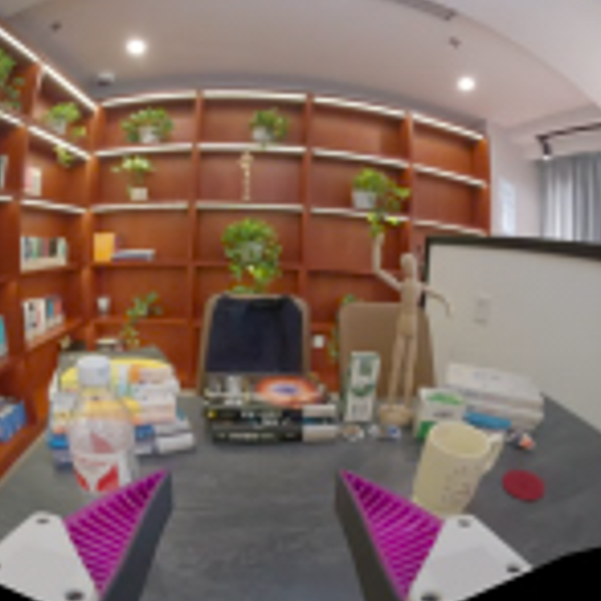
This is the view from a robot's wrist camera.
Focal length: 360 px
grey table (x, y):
(251, 574)
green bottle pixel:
no green bottle in this image
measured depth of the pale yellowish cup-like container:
0.35 metres
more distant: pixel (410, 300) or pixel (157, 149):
pixel (157, 149)
